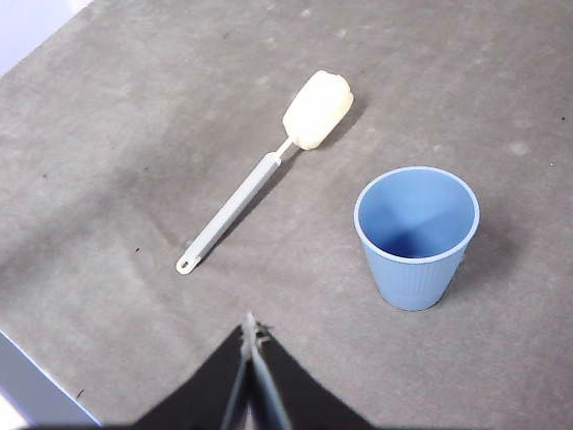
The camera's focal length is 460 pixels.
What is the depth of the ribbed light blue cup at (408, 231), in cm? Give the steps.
Actual size ≈ 10.8 cm
Endpoints: (379, 290), (439, 170)
Size in the image = √((439 − 379)² + (290 − 170)²) = 134 px
Distance from the camera = focal length × actual size ÷ size in the image = 460 × 10.8 ÷ 134 = 37.1 cm
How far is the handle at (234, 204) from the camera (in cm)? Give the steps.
Actual size ≈ 16.8 cm
Endpoints: (179, 272), (277, 153)
Size in the image = √((277 − 179)² + (272 − 153)²) = 154 px
Distance from the camera = focal length × actual size ÷ size in the image = 460 × 16.8 ÷ 154 = 50.2 cm
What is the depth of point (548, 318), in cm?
37.1
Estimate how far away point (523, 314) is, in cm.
37.7
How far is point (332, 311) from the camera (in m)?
0.419
